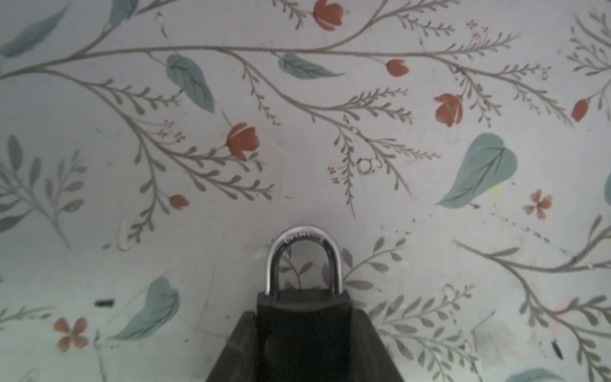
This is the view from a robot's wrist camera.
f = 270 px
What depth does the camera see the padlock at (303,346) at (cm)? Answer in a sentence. From the viewpoint of this photo, the padlock at (303,346) is 8.6 centimeters away.
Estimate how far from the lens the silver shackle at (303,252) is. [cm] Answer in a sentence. The camera is separated from the silver shackle at (303,252) by 10.0 centimeters.
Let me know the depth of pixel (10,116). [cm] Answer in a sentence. Measured from the camera, pixel (10,116) is 9.2 centimeters away.
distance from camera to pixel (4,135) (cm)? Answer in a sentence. The range from the camera to pixel (4,135) is 9.2 centimeters.
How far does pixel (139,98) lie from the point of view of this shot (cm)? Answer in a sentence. Looking through the camera, pixel (139,98) is about 9.3 centimeters away.
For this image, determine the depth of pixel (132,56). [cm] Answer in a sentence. The depth of pixel (132,56) is 9.2 centimeters.
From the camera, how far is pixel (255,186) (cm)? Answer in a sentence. Seen from the camera, pixel (255,186) lies at a depth of 9.7 centimeters.
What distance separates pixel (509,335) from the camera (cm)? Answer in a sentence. The range from the camera to pixel (509,335) is 10.7 centimeters.
